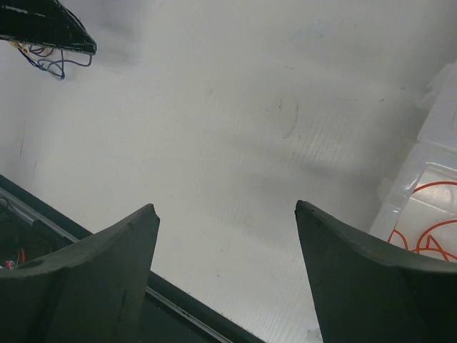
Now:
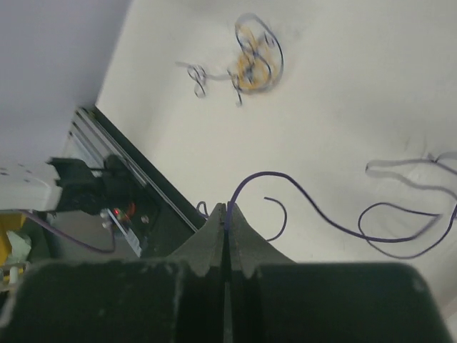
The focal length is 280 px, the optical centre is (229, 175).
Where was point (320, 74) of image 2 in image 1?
[181, 51]
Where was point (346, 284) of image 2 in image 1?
on the gripper
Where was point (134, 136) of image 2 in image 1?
[5, 168]
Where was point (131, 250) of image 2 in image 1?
hidden
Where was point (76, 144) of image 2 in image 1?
out of view
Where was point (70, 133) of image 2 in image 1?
out of view
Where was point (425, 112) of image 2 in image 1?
[288, 67]
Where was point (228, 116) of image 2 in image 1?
[100, 120]
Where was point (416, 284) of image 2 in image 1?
on the gripper
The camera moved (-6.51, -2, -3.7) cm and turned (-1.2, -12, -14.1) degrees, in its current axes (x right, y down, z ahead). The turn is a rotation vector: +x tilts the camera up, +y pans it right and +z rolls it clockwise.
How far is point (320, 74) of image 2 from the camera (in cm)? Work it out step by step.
Match in image 1: (181, 51)
Lens distortion: small
With the camera's turn undone = (181, 51) rotated by (1.2, 12, 14.1) degrees = (272, 43)
Parallax in x = 272 - 320 = -48 px
Pixels from centre = 272 - 229 = 43 px
Depth = (focal length × move right - pixels from centre × move ahead) / parallax = (280 × (-6.51) - 43 × (-3.7)) / (-48) = (-1822.8 - (-159.1)) / (-48) = -1663.7 / (-48) = 34.7 cm
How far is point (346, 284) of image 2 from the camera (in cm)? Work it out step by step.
Match in image 1: it moves with the camera, so can't triangulate
Depth ≈ 3.2 cm
